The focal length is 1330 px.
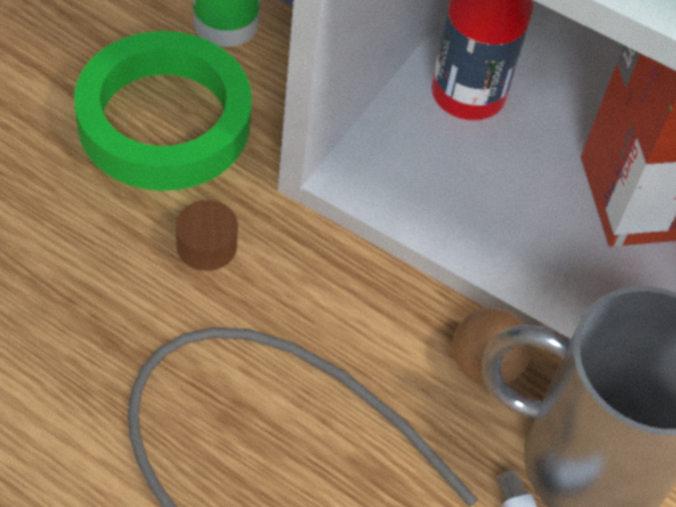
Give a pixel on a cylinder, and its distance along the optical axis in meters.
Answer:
(206, 234), 0.751 meters

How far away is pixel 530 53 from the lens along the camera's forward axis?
2.811 feet

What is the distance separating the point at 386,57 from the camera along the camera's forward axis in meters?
0.80

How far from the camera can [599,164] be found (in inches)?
30.72

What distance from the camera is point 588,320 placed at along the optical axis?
0.64 m

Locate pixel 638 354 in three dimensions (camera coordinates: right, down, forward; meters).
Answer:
(0.155, 0.052, 0.690)

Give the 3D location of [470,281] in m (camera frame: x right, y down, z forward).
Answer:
(0.075, 0.016, 0.756)

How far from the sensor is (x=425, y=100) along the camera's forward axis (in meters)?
0.83

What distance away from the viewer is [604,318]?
0.66 meters

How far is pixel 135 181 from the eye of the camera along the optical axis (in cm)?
78.6

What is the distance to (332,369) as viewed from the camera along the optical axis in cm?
72.8
